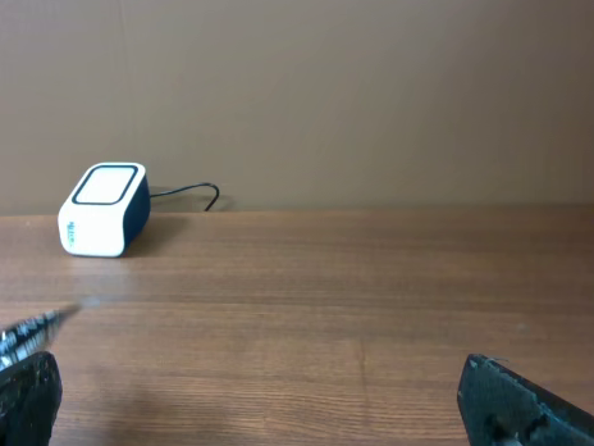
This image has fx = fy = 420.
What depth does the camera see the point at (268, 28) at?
approximately 54.5 cm
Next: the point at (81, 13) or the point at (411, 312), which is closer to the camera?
the point at (411, 312)
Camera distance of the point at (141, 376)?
approximately 33.5 cm
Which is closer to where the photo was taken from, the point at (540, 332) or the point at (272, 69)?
the point at (540, 332)
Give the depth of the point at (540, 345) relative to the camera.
approximately 37.6 cm
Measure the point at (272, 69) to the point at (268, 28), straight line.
approximately 5.2 cm
